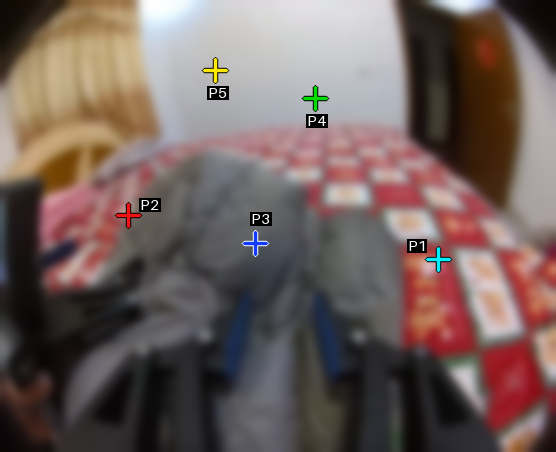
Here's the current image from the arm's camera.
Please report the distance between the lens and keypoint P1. About 8.0 in.
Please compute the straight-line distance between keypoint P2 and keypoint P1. About 26.6 in.
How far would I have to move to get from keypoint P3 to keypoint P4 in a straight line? About 83.5 in.
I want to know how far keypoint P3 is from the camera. About 4.8 in.
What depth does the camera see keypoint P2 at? About 18.9 in.
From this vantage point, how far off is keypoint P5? About 64.6 in.
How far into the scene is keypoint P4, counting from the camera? About 67.6 in.
